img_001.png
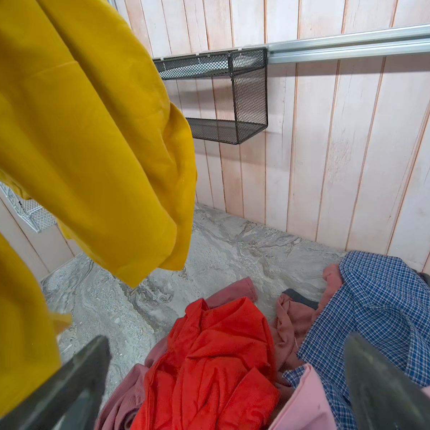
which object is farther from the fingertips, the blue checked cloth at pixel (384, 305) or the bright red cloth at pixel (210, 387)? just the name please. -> The blue checked cloth.
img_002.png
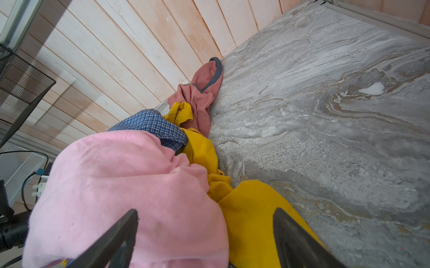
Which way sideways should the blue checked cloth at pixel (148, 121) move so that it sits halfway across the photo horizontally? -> Right.
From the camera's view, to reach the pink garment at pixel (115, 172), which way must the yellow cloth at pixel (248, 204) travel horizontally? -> Left.
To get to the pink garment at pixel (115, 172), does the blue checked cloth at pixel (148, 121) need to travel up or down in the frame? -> Down.
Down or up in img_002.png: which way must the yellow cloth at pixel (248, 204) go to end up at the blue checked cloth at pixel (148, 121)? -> Up.
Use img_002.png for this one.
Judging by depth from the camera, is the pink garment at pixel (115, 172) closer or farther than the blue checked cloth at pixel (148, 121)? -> Closer.
